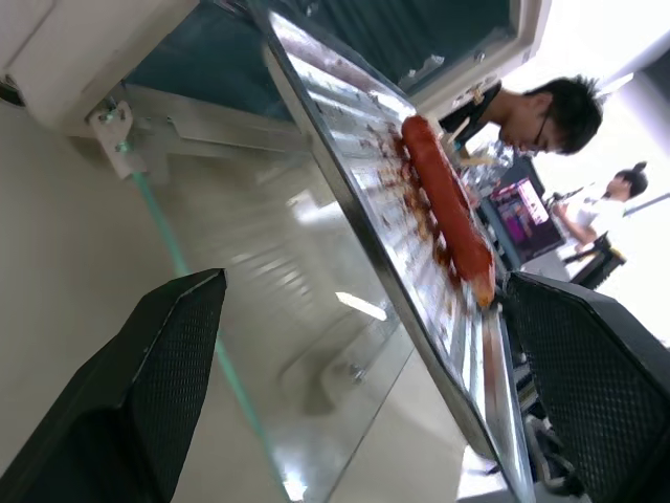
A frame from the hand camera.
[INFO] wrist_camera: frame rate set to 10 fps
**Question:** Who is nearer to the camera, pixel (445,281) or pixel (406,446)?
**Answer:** Pretty sure it's pixel (445,281).

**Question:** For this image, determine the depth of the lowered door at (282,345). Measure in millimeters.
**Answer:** Its depth is about 215 mm.

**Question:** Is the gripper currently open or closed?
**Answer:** It is open.

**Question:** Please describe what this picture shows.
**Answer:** A reddish sausage lies on a ridged metal tray with brown residue, between two black gripper fingers and beside a clear glass panel, while two people are visible in the bright background.

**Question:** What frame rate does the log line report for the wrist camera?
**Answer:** The log line reports a frame rate of 10 fps.

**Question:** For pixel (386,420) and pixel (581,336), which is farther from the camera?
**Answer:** Looks like pixel (386,420).

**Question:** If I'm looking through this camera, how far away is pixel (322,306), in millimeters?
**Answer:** It's 258 mm away.

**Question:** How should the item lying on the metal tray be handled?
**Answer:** Grip it gently around the middle so that its soft surface is not crushed or torn.

